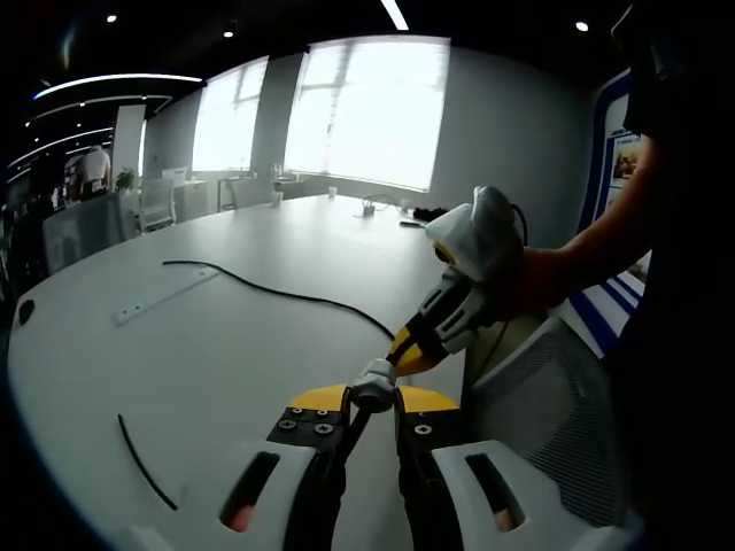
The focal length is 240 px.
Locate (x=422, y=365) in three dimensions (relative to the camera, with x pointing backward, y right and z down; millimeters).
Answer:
(-227, 50, 86)

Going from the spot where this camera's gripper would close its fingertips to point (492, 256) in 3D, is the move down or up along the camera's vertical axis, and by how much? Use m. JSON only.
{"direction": "up", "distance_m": 0.077}

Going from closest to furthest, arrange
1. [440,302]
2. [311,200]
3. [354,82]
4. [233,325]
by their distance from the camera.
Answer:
[440,302]
[233,325]
[311,200]
[354,82]

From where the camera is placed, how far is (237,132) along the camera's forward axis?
286.8cm

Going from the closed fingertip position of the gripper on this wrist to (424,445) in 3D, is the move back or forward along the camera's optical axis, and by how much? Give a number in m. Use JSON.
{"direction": "back", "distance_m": 0.053}

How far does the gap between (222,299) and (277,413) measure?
11.47 inches

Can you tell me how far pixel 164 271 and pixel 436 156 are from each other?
229.1 centimetres

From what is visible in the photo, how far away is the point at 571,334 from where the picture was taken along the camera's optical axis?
0.21m

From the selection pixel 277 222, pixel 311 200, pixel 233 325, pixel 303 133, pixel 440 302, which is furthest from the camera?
pixel 303 133

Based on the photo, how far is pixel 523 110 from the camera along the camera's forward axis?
1.54 meters

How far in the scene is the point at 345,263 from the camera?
690 mm

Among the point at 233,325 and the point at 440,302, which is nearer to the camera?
the point at 440,302

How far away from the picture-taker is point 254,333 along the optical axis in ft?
1.19

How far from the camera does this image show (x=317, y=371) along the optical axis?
32.1 cm

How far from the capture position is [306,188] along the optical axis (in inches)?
106.79

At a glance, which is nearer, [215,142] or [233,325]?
[233,325]

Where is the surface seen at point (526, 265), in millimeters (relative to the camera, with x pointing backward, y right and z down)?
(-196, 146, -13)

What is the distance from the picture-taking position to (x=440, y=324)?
231mm

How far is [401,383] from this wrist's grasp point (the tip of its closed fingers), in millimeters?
229

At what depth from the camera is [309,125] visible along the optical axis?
250.0 centimetres

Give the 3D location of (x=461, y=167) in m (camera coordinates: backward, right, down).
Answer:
(-2.002, 0.839, -1.054)

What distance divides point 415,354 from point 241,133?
4.04 m

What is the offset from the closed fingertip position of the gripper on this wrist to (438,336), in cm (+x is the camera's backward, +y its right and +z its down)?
(-11.0, 6.1, -0.3)

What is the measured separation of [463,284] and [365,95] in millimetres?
2790

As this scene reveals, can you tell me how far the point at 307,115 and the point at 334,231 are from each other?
244.6 cm

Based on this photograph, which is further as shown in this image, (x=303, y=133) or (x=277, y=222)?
(x=303, y=133)

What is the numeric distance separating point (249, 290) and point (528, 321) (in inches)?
94.10
